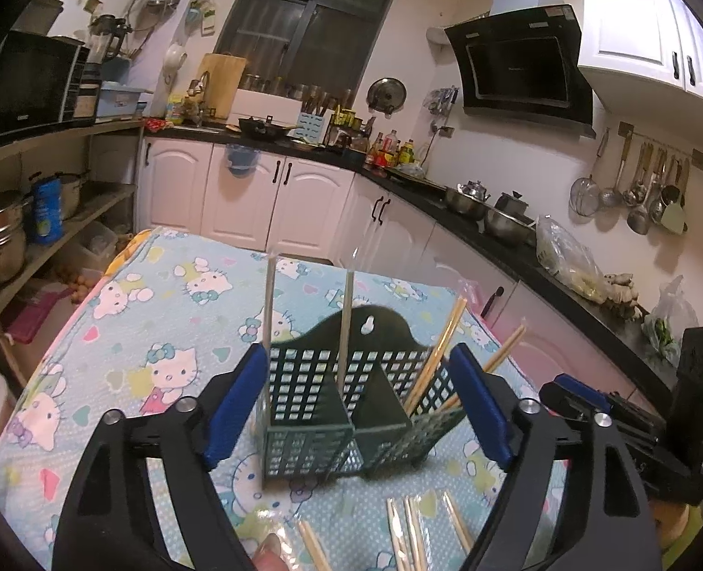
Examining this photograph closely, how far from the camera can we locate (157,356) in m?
0.279

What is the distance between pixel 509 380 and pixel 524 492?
50.5cm

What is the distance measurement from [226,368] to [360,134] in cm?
196.5

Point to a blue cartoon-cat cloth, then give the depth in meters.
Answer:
[149,329], 0.306 meters

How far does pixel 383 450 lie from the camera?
8.72 inches

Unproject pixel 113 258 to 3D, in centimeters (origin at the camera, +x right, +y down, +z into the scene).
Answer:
(-107.2, -11.0, 93.7)

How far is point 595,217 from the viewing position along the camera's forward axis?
2.565 ft

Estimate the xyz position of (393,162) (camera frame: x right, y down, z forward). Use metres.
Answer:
(0.277, -0.822, 1.760)

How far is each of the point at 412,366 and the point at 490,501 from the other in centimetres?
20.3

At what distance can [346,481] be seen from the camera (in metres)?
0.232

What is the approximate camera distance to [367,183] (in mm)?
1413

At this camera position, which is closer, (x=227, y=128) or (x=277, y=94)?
(x=227, y=128)

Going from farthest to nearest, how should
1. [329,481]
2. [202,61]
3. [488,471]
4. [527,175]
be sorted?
[202,61] → [527,175] → [488,471] → [329,481]

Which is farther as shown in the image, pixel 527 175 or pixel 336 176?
pixel 336 176

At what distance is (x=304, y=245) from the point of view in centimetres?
172.0

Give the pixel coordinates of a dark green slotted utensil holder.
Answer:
[310, 397]

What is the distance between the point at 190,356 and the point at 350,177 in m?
1.455

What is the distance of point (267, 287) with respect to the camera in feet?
0.633

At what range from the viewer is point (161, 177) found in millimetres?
1200
